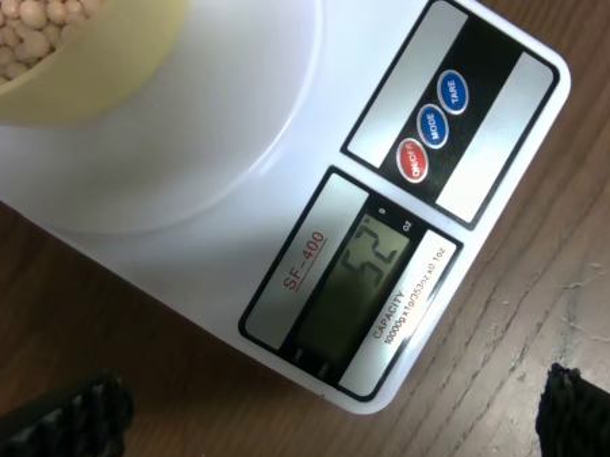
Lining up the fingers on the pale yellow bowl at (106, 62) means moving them 62 millimetres to the left and 64 millimetres up.
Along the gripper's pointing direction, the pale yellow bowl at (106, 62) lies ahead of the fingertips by 56 millimetres.
